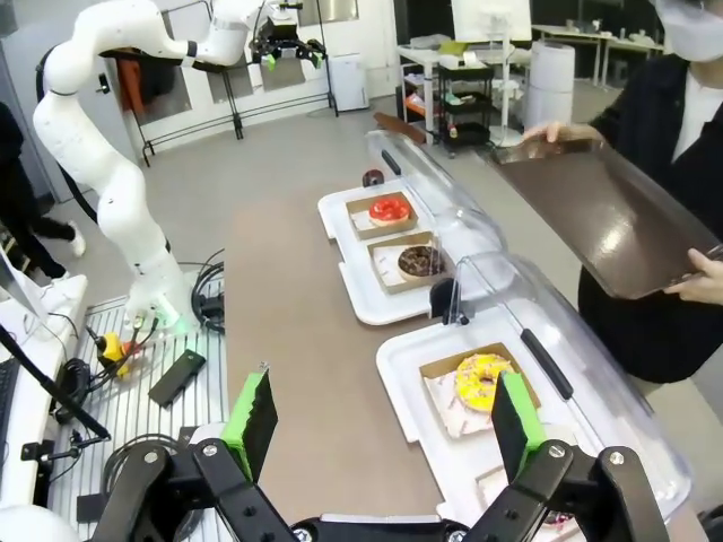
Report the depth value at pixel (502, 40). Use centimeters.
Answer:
Estimated at 272.8 centimeters.
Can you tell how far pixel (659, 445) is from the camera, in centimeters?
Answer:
44.1 centimeters, roughly.
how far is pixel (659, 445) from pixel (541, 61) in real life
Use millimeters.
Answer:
Looks like 3189 millimeters.
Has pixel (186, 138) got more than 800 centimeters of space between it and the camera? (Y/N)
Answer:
N.
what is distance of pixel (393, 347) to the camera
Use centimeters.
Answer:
I'd say 64.7 centimeters.
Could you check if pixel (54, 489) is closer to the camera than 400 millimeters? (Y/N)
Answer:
N.
